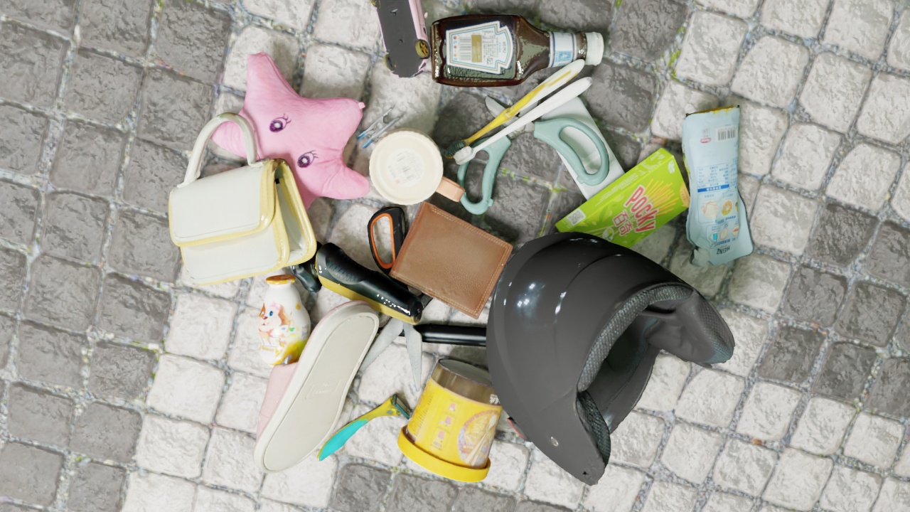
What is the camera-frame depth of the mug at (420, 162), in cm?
73.5
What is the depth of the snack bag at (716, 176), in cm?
78.7
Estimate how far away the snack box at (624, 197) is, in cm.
78.6
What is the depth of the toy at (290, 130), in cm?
73.0
